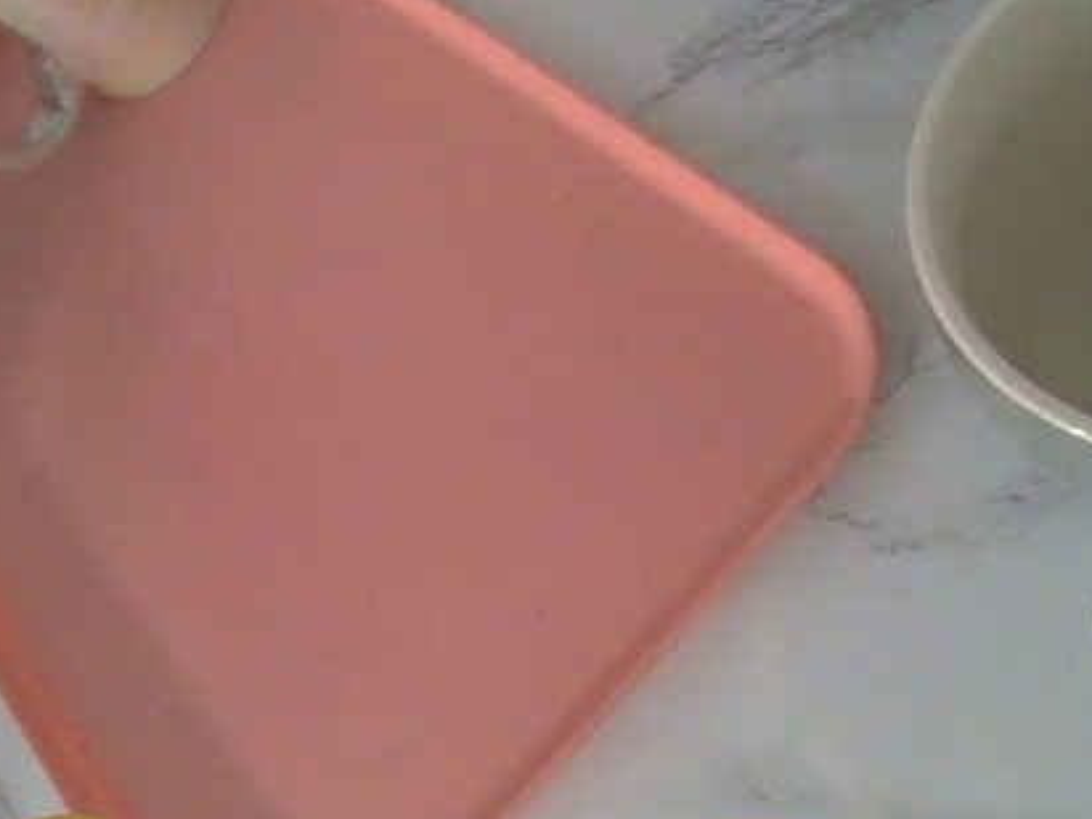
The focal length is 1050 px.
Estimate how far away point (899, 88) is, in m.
0.250
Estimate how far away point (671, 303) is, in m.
0.268
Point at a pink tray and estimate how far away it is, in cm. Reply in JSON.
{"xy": [353, 489], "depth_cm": 31.1}
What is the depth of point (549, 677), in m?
0.270
